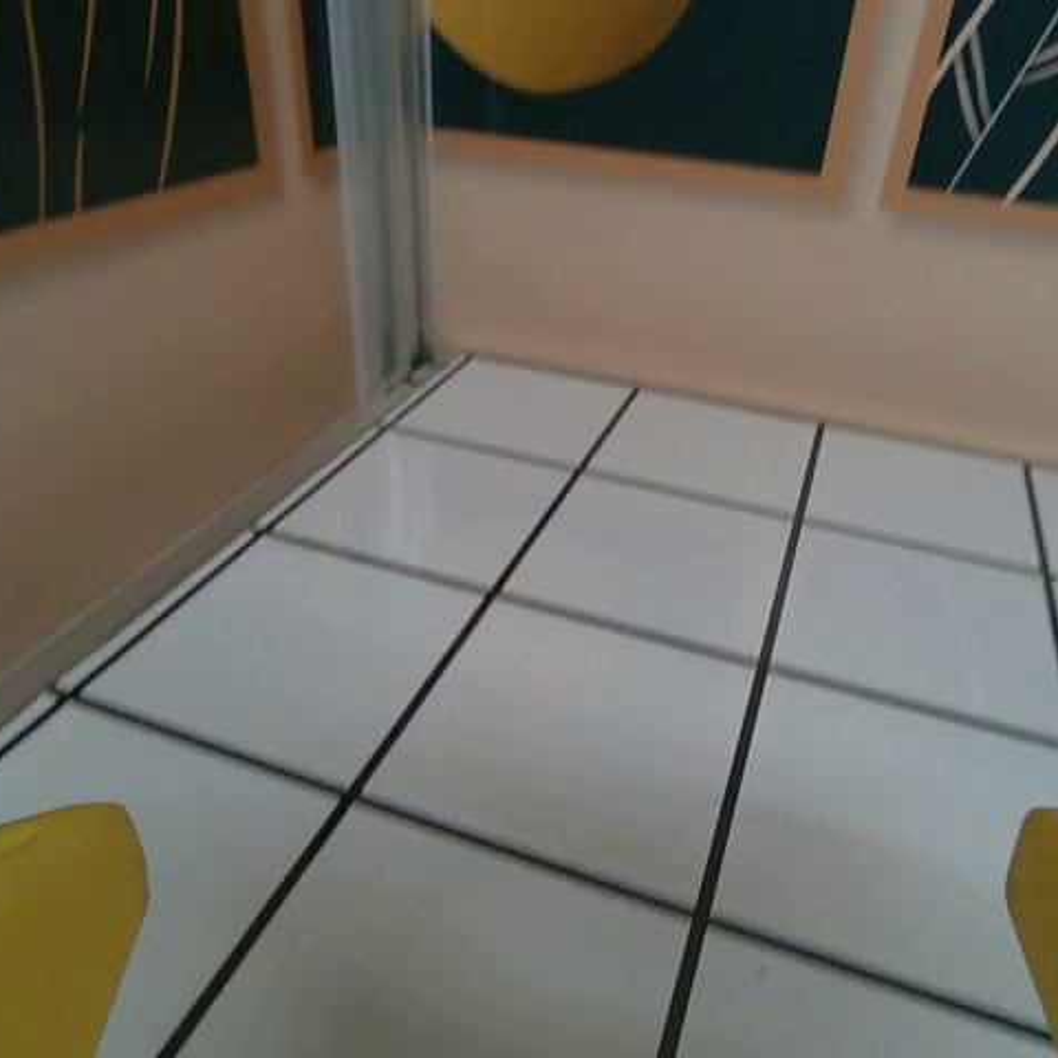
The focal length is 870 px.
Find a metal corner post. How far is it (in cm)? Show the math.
Pixel: (386, 190)
Edge pixels: (342, 203), (428, 197)
Size in the image = sqrt((428 - 342)^2 + (203 - 197)^2) = 86 px
Real size ≈ 5.1 cm
Distance from the camera = focal length * real size / size in the image = 870 * 5.1 / 86 = 51.6 cm
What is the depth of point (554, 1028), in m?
0.19
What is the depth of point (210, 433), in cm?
41.1
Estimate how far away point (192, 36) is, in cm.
36.3
